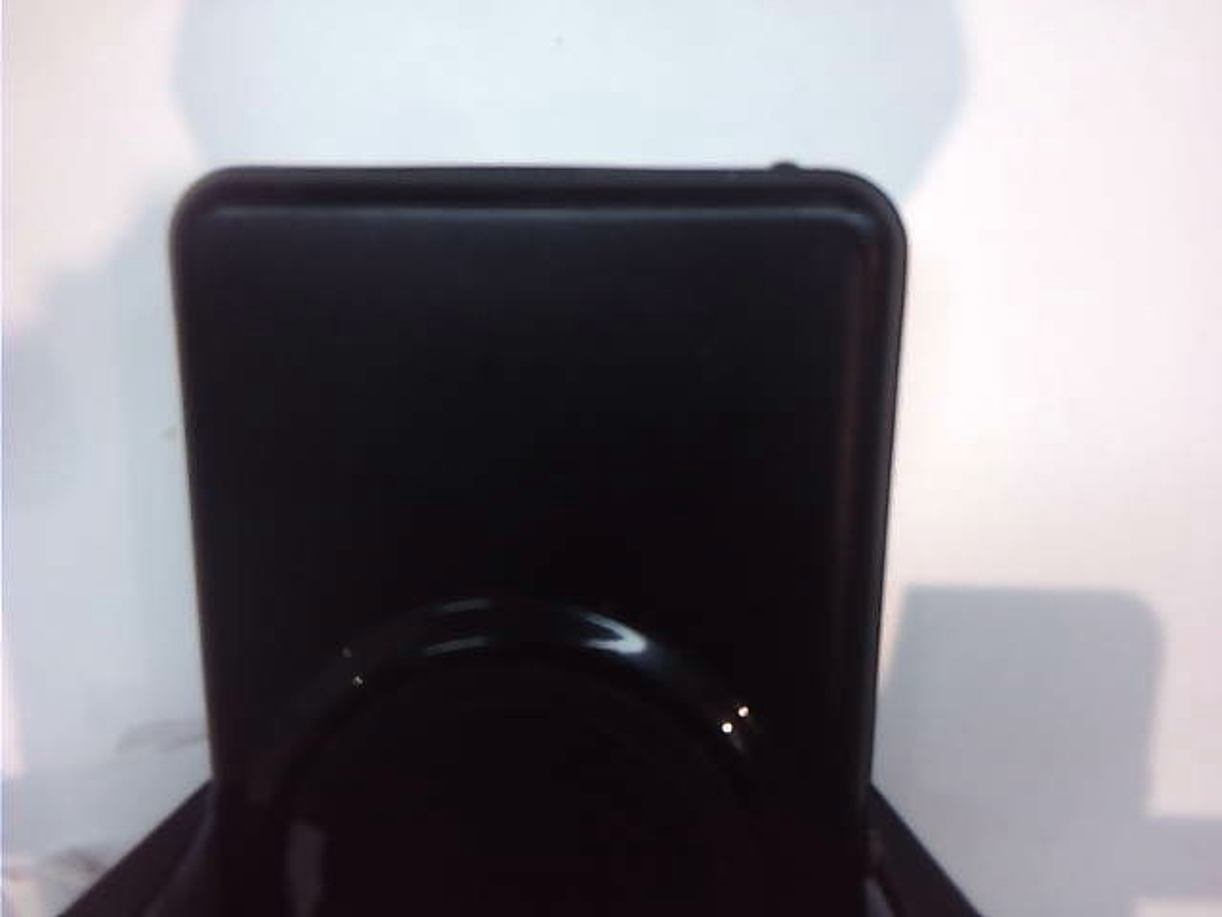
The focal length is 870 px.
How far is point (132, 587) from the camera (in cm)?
10.6
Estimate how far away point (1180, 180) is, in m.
0.094
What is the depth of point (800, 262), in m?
0.078
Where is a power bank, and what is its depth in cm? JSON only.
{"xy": [537, 423], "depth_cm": 8.1}
